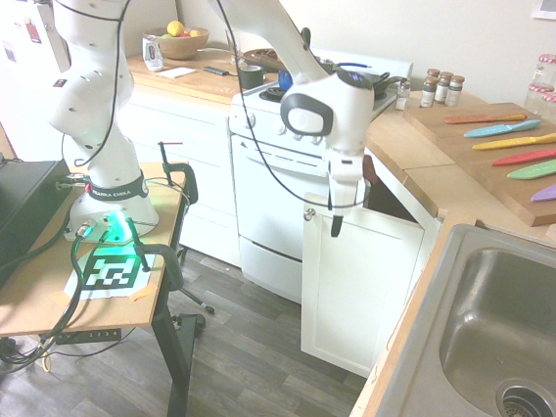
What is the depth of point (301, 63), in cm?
79.5
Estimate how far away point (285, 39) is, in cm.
76.3
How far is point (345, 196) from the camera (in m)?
0.775
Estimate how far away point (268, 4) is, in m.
0.664
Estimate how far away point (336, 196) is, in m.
0.775
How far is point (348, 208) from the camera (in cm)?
79.3
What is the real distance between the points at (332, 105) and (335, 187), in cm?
15.5
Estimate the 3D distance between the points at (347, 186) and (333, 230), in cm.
15.7
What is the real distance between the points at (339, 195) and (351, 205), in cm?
3.6
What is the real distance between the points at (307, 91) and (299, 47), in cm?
11.9
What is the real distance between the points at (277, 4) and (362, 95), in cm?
22.2
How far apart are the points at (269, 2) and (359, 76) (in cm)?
20.1
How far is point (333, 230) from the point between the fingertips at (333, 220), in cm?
5.0
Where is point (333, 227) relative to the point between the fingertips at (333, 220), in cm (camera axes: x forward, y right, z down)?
-5.2, -0.3, 1.8
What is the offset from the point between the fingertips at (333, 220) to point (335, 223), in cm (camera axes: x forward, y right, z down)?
-6.4, 0.1, 0.9
